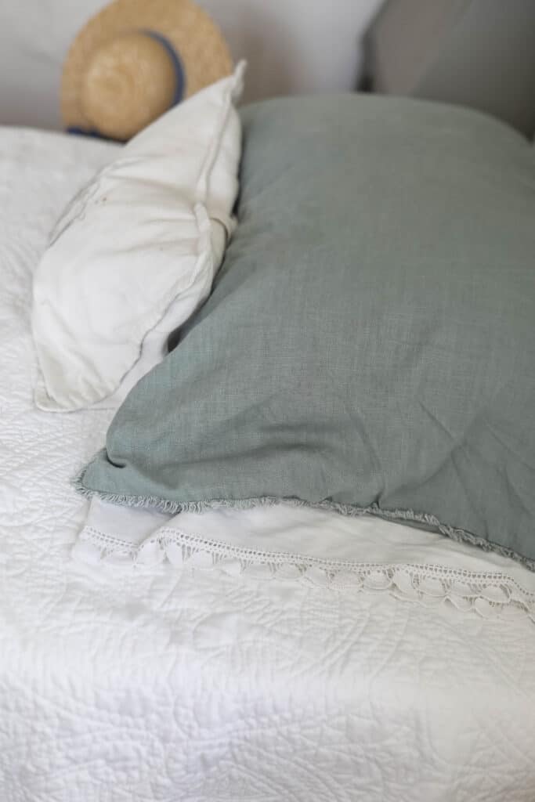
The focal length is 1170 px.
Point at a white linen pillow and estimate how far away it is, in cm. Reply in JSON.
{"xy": [135, 252], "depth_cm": 114.8}
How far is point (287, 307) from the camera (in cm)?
109.1
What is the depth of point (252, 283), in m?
1.11
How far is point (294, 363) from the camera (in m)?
1.08
